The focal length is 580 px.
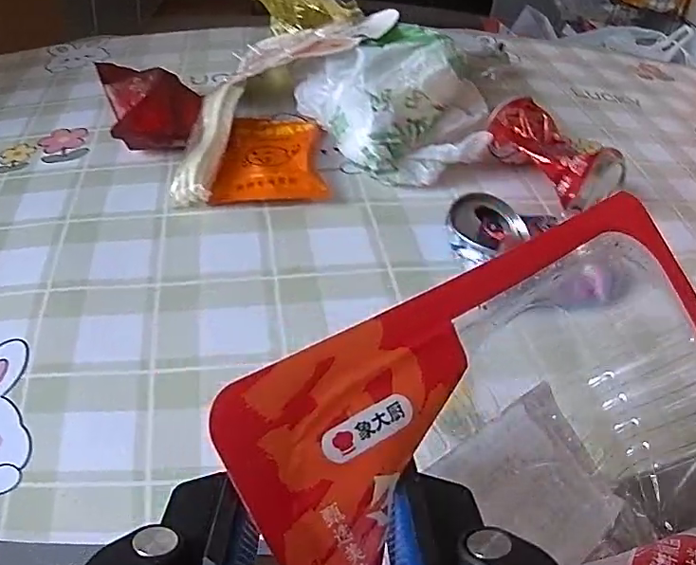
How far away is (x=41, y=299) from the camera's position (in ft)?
0.97

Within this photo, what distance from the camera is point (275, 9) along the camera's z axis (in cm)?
51.0

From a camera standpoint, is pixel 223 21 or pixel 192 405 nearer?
pixel 192 405

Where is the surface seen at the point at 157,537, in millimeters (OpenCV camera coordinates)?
(-28, 38, 78)

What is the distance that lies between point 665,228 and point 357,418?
39.8 cm

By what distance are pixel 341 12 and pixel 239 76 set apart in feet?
0.34

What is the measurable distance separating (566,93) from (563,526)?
0.56 m

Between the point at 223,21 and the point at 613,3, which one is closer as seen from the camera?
the point at 613,3

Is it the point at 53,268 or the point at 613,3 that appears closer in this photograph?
the point at 53,268

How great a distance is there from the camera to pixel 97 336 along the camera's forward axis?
11.11 inches

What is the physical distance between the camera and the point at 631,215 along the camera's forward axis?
0.481ft

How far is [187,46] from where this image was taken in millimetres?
570

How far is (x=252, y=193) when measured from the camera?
0.37 metres

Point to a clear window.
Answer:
[513,440]

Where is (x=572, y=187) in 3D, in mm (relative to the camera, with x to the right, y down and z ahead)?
(148, -62, 361)

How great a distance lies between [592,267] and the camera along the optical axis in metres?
0.13

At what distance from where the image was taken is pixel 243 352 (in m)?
0.29

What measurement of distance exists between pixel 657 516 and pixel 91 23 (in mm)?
1587

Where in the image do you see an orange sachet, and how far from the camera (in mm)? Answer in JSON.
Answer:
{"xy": [271, 160], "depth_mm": 391}
